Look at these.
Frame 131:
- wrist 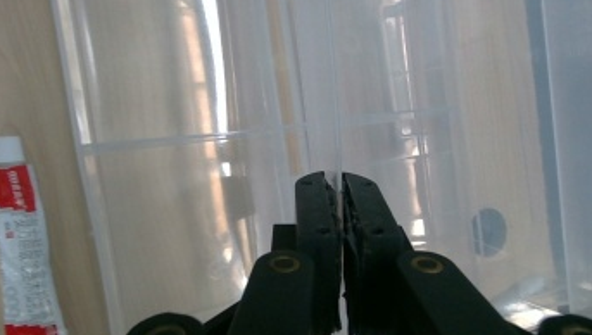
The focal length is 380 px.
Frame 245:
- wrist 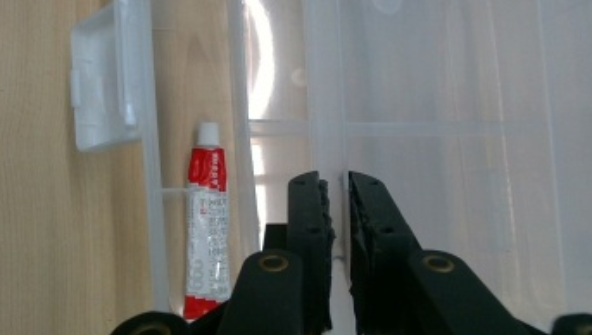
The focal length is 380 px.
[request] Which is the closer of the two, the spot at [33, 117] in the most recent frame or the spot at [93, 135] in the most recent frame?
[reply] spot at [93, 135] in the most recent frame
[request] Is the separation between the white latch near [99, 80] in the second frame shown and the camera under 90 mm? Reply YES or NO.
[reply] NO
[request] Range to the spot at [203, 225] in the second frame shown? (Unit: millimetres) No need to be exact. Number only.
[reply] 249
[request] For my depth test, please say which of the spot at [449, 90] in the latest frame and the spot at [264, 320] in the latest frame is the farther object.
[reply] spot at [449, 90] in the latest frame
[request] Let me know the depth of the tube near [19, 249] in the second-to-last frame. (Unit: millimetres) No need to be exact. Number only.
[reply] 230
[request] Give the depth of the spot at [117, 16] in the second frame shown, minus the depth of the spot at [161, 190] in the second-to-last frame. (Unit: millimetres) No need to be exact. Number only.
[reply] -101
